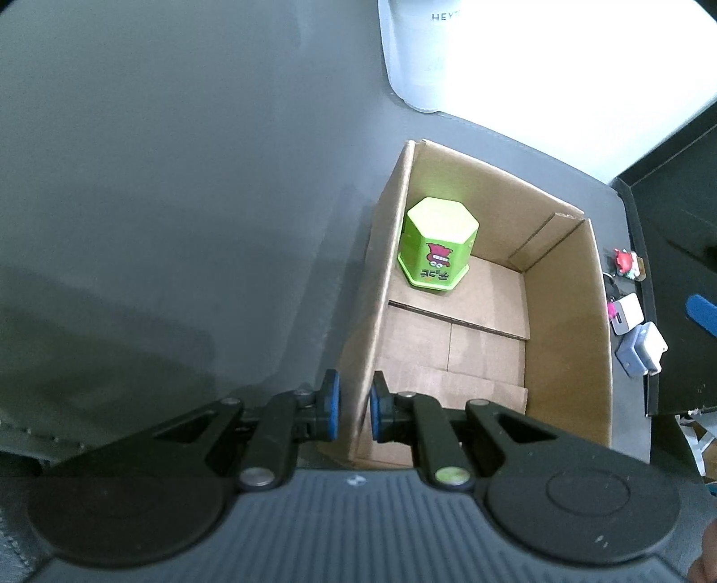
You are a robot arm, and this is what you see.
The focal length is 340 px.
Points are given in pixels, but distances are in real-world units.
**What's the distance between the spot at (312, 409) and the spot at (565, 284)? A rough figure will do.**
22 cm

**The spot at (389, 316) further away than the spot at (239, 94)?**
Yes

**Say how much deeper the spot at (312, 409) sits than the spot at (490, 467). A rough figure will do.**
3 cm

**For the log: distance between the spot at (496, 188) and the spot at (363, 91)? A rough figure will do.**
15 cm

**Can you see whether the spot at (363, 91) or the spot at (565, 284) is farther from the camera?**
The spot at (363, 91)

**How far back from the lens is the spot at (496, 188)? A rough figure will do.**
21 cm

